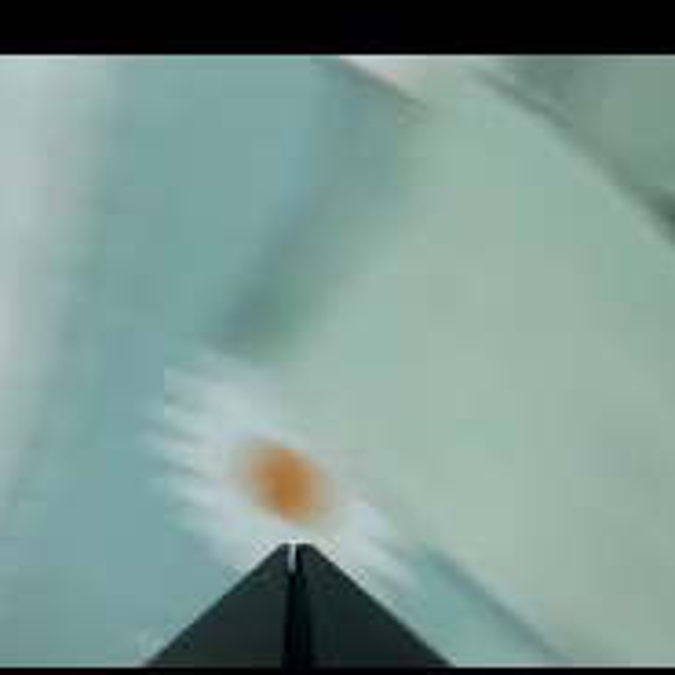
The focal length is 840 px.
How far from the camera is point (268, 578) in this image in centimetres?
16.7

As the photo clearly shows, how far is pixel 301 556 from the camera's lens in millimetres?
182

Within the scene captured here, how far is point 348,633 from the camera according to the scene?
0.459 feet

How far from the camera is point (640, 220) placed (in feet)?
1.196

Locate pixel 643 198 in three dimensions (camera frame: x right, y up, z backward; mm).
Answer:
(128, 57, -365)

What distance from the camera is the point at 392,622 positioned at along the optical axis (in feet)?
0.480

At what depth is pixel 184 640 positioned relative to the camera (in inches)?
5.33

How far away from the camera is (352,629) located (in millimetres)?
141

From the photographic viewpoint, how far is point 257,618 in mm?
145

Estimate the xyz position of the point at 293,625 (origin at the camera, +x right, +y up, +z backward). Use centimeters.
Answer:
(-0.9, -6.1, -17.3)

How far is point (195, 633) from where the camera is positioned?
0.138m
